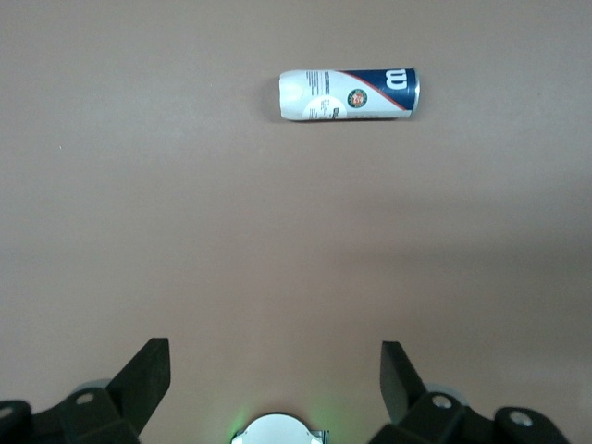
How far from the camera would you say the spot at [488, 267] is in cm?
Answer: 67.4 centimetres
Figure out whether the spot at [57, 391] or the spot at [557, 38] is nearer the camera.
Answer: The spot at [557, 38]
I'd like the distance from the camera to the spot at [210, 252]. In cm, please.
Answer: 66.2 centimetres
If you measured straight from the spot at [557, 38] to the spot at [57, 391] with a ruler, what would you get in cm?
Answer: 113.0 centimetres
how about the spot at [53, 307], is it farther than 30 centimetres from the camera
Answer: Yes
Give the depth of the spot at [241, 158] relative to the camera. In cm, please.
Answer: 62.7 centimetres
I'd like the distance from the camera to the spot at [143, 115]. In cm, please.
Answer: 60.9 centimetres
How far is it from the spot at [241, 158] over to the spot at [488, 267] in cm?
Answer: 50.2 centimetres
